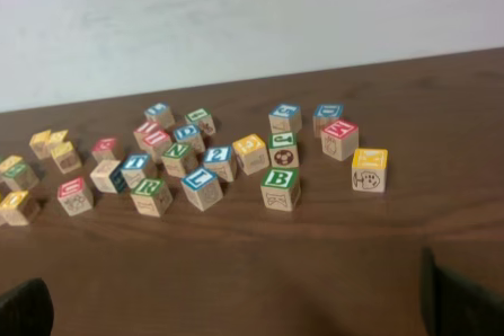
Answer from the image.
Input: Fill the blank with right or left so the sentence is correct for the camera view: 'The gripper is not to the ___ of the cube at (339,134).'
Output: right
Input: After mirroring the image top-to-bottom, is the yellow block at (370,157) on the right or left side?
Output: right
Input: If one arm comes in from the left edge of the photo and another from the right, which arm is nearer to the yellow block at (370,157), left or right?
Output: right
